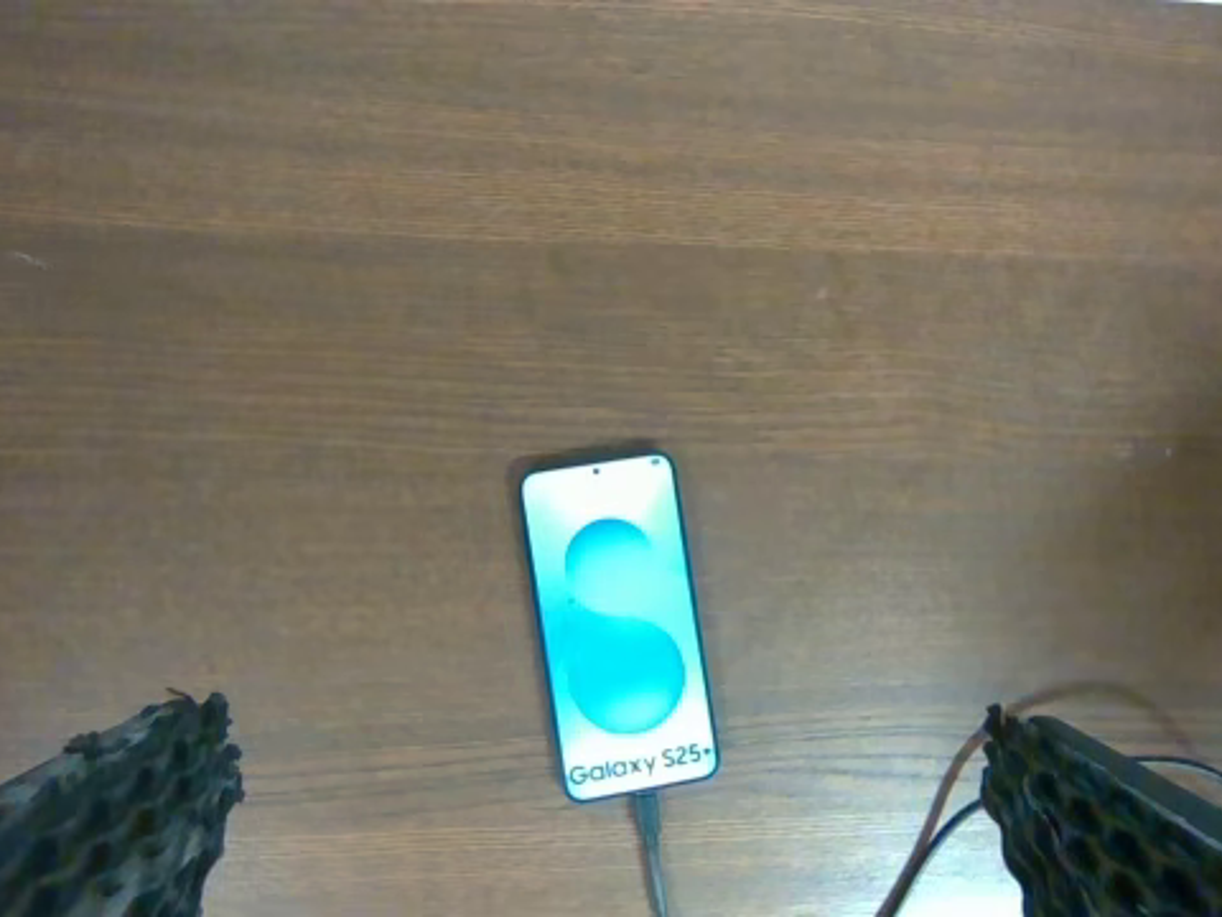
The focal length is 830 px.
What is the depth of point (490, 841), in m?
0.388
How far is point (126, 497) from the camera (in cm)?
37.6
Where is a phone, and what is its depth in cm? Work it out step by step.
Pixel: (612, 574)
Edges: (594, 462), (643, 787)
Apparent span = sqrt((643 - 594)**2 + (787 - 462)**2) = 329 px
Actual span ~ 15.6 cm
Distance from the camera = focal length * actual span / apparent span = 830 * 15.6 / 329 = 39.4 cm
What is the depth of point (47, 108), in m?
0.380
